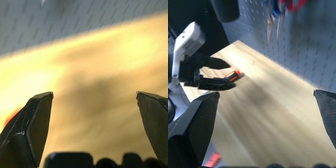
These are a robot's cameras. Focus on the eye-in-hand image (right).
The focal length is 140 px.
From this vantage point, how far off is the screwdriver near [232, 74]? (in m) Leave out the unit. -> 0.441
From this vantage point, how far off is the spot at [239, 117]? (in m) Leave out the unit. -> 0.354
From this vantage point, how far off is the spot at [274, 112]? (in m) Leave out the unit. -> 0.337
From this vantage point, how far off is the spot at [232, 29]? (in m) Leave out the unit. -> 0.611
From this vantage point, how far off is the spot at [209, 133]? (in m) Leave out the unit. -> 0.084
From this vantage point, how far off is the spot at [271, 160]? (in m) Leave out the unit. -> 0.273
